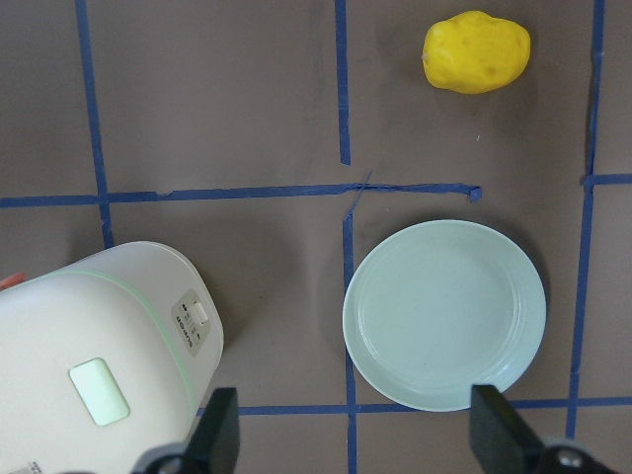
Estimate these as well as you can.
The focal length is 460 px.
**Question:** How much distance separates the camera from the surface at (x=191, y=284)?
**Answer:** I'd estimate 41.6cm.

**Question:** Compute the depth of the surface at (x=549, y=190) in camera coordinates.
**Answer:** 44.9cm.

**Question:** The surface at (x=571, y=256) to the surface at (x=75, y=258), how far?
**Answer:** It's about 50.8cm.

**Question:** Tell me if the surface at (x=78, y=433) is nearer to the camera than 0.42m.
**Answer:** Yes

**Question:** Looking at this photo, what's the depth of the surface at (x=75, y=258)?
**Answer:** Roughly 47.3cm from the viewpoint.

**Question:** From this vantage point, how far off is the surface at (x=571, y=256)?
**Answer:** Close to 46.1cm.

